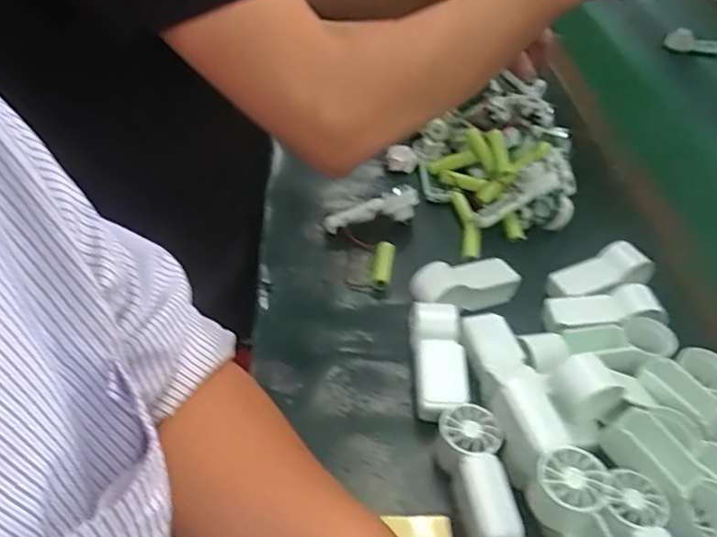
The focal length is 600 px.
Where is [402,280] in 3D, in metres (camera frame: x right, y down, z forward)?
(0.041, 0.011, 0.569)

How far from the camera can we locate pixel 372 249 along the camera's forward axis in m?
0.562

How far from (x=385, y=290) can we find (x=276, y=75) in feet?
0.704

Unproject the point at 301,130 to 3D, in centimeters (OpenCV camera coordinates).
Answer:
(-4.0, -9.7, 42.0)

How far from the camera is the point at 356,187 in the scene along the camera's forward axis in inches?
25.02

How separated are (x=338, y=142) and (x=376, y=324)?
0.533 ft

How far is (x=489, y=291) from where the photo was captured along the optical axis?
508 mm

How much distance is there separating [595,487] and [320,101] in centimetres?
29.2

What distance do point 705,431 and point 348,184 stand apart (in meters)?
0.391

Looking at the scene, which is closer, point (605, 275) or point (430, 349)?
point (430, 349)

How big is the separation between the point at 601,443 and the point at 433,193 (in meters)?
0.306

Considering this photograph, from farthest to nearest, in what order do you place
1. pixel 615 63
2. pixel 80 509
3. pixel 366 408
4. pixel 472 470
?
pixel 615 63
pixel 366 408
pixel 472 470
pixel 80 509

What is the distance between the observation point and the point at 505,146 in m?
0.613

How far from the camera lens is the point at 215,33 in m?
0.399

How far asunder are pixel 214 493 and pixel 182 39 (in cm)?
29.9

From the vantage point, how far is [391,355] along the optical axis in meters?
0.480

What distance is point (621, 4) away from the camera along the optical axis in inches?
47.73

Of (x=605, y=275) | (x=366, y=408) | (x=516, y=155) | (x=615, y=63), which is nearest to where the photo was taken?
(x=366, y=408)

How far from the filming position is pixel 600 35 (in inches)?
42.70

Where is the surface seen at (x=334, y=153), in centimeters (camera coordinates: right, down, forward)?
(-1.7, -8.1, 42.1)

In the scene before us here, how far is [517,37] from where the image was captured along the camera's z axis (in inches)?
27.51

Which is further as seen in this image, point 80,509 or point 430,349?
point 430,349
